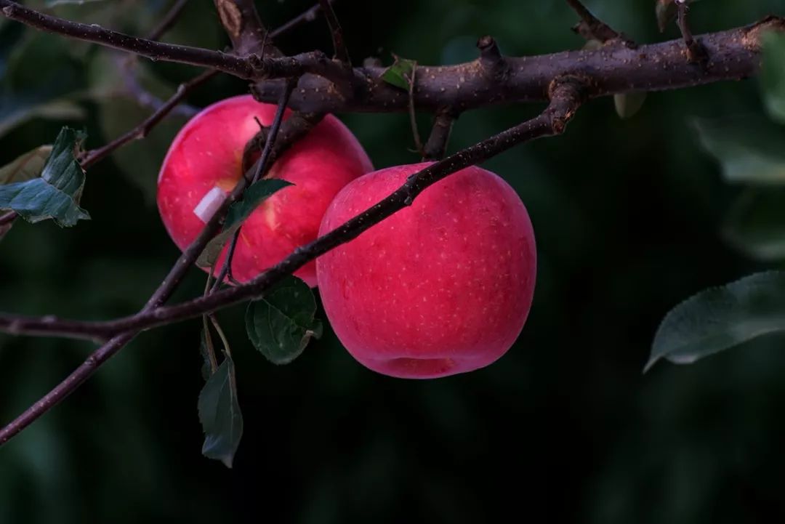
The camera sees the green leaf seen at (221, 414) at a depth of 20.2 inches.
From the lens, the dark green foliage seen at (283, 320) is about 20.5 inches away.
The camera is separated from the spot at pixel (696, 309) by 21.8 inches.
